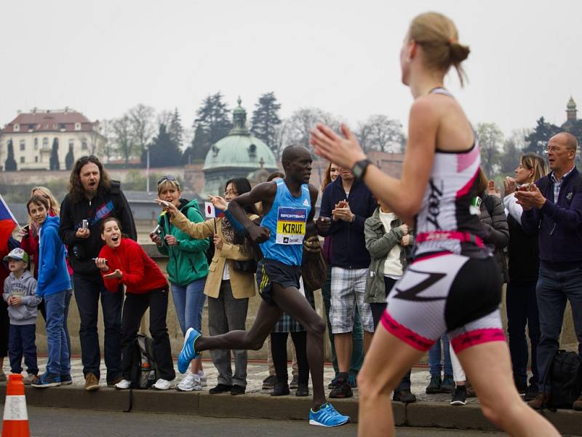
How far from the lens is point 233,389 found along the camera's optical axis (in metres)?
9.41

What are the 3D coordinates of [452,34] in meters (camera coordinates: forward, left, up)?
(4.24, -0.67, 0.76)

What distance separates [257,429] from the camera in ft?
27.2

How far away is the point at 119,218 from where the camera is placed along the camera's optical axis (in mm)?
10359

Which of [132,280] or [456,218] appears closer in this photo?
[456,218]

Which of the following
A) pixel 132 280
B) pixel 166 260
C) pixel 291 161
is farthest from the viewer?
pixel 166 260

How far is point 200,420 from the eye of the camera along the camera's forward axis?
353 inches

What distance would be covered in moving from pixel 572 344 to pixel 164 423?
4606mm

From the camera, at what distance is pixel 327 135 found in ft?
14.5

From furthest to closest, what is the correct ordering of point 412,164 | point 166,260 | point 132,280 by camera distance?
point 166,260 > point 132,280 > point 412,164

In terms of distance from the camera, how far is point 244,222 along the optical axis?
8.11m

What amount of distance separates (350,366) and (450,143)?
5.93m

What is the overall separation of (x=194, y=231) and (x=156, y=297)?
74cm

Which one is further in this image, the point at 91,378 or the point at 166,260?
the point at 166,260

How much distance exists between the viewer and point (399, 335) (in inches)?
163

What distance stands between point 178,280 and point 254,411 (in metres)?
1.79

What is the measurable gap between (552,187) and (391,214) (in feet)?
4.82

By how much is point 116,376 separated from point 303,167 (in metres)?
3.42

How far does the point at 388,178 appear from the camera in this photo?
4.21 meters

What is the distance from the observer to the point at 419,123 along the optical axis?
4.10 m

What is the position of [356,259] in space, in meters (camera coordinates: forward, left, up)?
(9.56, -0.61, -0.38)

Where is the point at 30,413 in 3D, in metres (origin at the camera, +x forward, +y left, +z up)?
(9.61, 2.44, -1.82)

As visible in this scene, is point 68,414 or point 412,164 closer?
point 412,164
